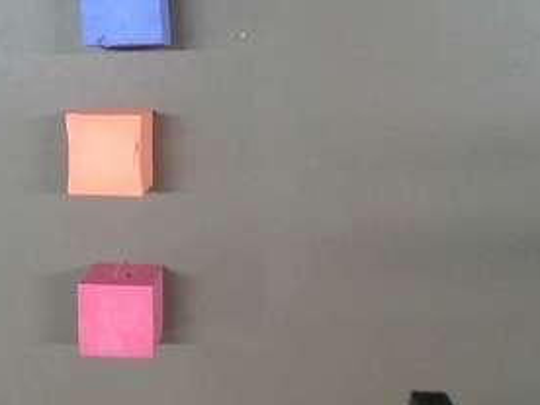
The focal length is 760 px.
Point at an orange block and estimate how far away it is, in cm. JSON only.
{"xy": [106, 139], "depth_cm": 57.9}
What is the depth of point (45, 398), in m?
0.67
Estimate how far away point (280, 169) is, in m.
0.64
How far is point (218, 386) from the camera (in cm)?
66.2
